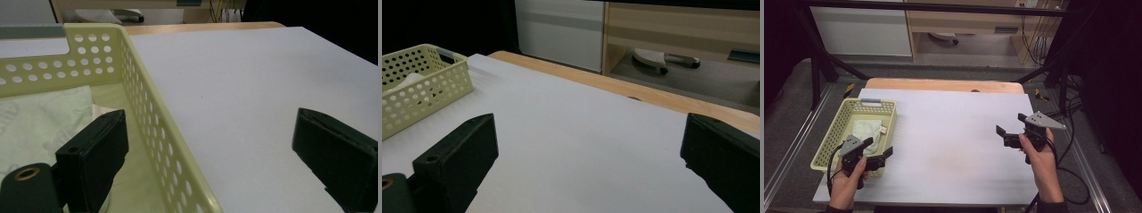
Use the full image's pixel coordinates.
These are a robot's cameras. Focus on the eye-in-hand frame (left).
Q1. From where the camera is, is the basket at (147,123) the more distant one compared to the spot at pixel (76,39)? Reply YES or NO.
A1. NO

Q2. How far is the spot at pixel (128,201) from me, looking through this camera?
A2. It's 17.1 cm away.

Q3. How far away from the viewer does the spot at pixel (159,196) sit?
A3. The depth is 17.7 cm.

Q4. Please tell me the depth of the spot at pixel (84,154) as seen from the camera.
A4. Depth: 6.0 cm.

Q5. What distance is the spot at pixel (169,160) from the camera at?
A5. It's 14.4 cm away.

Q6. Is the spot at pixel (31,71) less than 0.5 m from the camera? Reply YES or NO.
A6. YES

